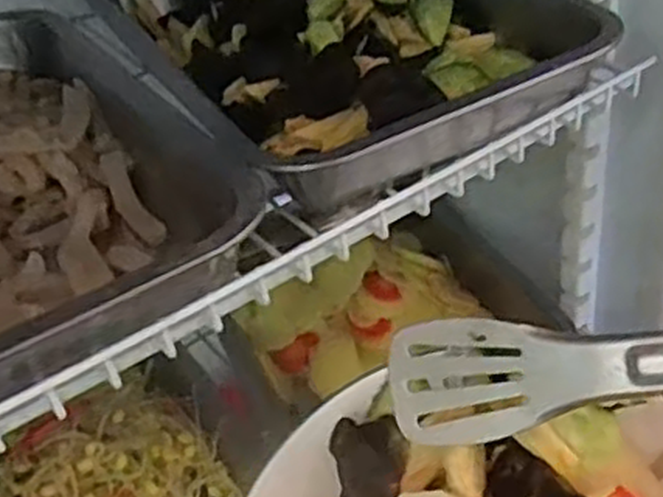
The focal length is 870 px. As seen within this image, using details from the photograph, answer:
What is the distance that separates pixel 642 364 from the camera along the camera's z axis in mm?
264

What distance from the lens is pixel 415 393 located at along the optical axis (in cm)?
30.9

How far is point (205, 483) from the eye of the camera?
0.569m

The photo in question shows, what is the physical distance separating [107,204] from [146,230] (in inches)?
1.16

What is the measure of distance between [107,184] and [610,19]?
10.49 inches

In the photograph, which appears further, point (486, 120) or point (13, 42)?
point (13, 42)

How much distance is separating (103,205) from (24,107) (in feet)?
0.285

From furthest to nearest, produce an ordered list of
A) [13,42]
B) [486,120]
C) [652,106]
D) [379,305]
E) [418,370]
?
[379,305]
[13,42]
[652,106]
[486,120]
[418,370]

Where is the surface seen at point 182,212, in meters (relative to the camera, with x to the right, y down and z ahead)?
(-0.069, -0.017, 0.420)

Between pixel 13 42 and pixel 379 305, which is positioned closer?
pixel 13 42

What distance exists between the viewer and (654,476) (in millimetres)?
346

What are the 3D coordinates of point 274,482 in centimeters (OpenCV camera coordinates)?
(-2.2, 9.5, 35.4)

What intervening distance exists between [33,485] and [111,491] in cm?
4.6

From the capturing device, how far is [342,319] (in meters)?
0.642

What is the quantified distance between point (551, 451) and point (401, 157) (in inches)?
7.08

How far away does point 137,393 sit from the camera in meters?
0.618

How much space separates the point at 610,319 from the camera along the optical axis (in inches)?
24.45

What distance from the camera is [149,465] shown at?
56.1 centimetres

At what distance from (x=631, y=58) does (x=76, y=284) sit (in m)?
0.330

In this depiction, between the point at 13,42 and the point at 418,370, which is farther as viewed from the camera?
the point at 13,42

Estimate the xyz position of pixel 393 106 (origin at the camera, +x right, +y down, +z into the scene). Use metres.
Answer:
(0.031, -0.068, 0.417)

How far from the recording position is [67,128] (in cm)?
46.5

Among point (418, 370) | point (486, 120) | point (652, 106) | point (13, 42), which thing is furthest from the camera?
point (13, 42)
